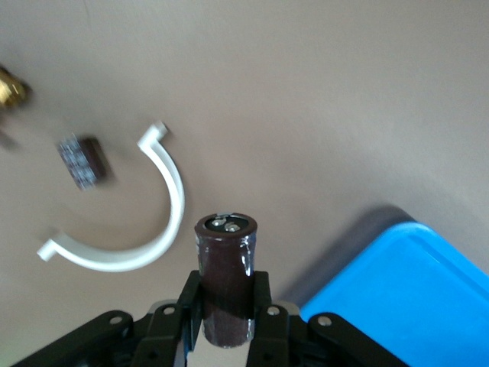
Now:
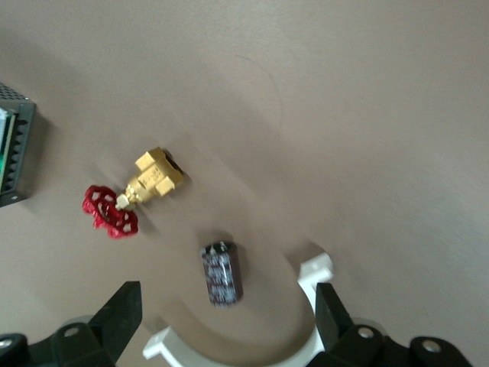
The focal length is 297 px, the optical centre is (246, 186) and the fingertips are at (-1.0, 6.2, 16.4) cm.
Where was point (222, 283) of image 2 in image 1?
[78, 164]
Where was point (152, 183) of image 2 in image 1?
out of view
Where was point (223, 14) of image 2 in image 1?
out of view
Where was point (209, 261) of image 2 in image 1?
[63, 150]
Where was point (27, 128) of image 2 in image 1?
out of view
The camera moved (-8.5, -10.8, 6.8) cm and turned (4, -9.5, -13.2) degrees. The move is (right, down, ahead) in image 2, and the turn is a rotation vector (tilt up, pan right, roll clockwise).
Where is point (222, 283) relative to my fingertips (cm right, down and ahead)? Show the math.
In image 1: (78, 164)
Lens distortion: small
Corrected for the turn = (78, 164) rotated by (-4, 9.5, 13.2) degrees = (145, 156)
Disparity in y = 156 - 283 = -127 px
Pixels from centre = 156 - 186 = -30 px
Depth = (focal length * move down - pixels from centre * move ahead) / disparity = (297 * (-10.8) - (-30) * 6.8) / (-127) = (-3207.6 - (-204)) / (-127) = -3003.6 / (-127) = 23.7 cm
Right of the camera = (x - centre x) * depth / focal length = (222 - 246) * 23.7 / 297 = -1.9 cm
Down from the camera = (y - centre y) * depth / focal length = (283 - 186) * 23.7 / 297 = 7.7 cm
Offset = (right, down, depth) - fingertips = (-1.9, 7.7, 23.7) - (-1.0, 6.2, 16.4) = (-0.9, 1.5, 7.3) cm
Would the fingertips close on that exact spot? no
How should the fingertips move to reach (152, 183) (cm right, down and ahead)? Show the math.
In image 1: out of view, so can't triangulate
Estimated depth: about 22.9 cm
Right of the camera = (x - centre x) * depth / focal length = (152 - 246) * 22.9 / 297 = -7.2 cm
Down from the camera = (y - centre y) * depth / focal length = (183 - 186) * 22.9 / 297 = -0.2 cm
Offset = (right, down, depth) - fingertips = (-7.2, -0.2, 22.9) - (-1.0, 6.2, 16.4) = (-6.2, -6.4, 6.5) cm
Would the fingertips close on that exact spot? no
